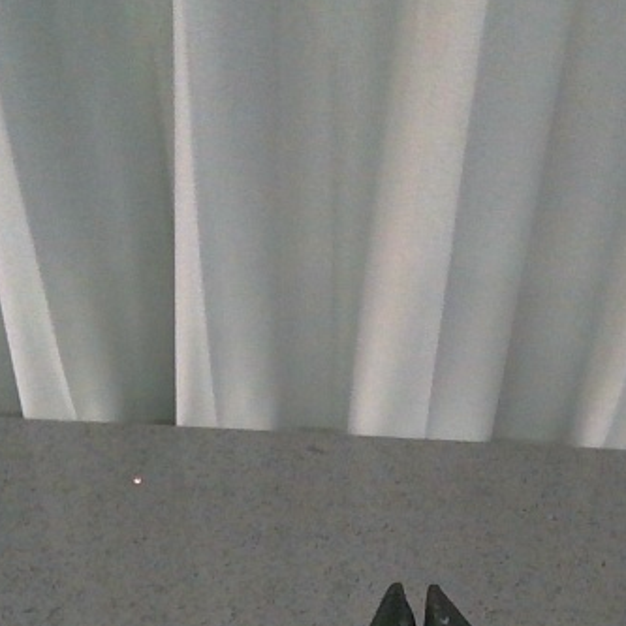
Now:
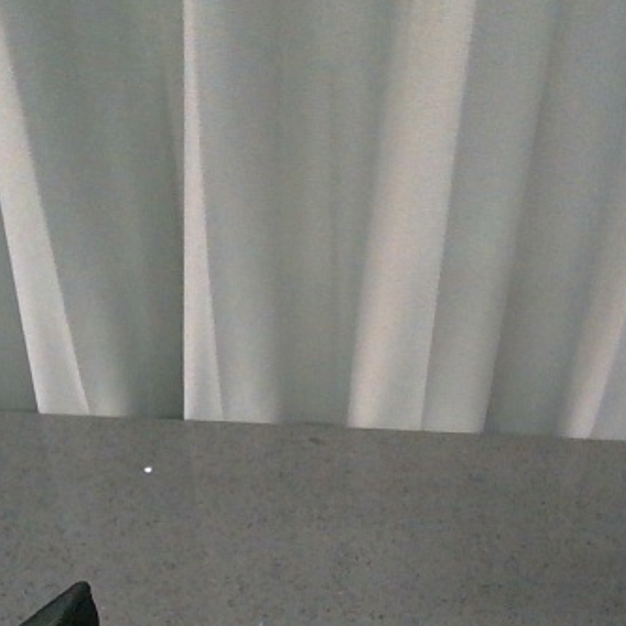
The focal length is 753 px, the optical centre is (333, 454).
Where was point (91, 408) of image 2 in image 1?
[78, 414]
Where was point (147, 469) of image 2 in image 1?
[136, 479]
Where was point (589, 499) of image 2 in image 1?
[602, 515]
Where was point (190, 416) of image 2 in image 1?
[183, 422]
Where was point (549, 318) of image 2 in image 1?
[561, 323]
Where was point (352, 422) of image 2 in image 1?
[353, 429]
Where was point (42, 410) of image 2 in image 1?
[26, 415]
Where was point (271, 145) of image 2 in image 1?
[268, 138]
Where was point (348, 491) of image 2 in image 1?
[348, 506]
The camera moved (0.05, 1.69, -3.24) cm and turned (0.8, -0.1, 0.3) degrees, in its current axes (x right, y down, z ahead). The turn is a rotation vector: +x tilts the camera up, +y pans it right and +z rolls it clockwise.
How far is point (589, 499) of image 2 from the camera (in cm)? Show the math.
Match in image 1: (602, 515)
Lens distortion: small
Without the rotation = (602, 515) rotated by (-0.8, 0.1, -0.3) degrees = (604, 524)
Shift in y = 524 - 499 = 25 px
Pixels from centre = 524 - 454 = 70 px
Depth = (focal length * move down - pixels from centre * move ahead) / shift = (753 * 1.69 - 70 * (-3.24)) / 25 = (1272.57 - (-226.8)) / 25 = 1499.37 / 25 = 60.0 cm
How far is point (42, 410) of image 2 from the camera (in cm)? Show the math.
Match in image 1: (26, 415)
Lens distortion: small
Without the rotation = (26, 415) rotated by (-0.8, 0.1, -0.3) degrees = (28, 427)
Shift in y = 427 - 410 = 17 px
Pixels from centre = 427 - 454 = -27 px
Depth = (focal length * move down - pixels from centre * move ahead) / shift = (753 * 1.69 - (-27) * (-3.24)) / 17 = (1272.57 - 87.48) / 17 = 1185.09 / 17 = 69.7 cm
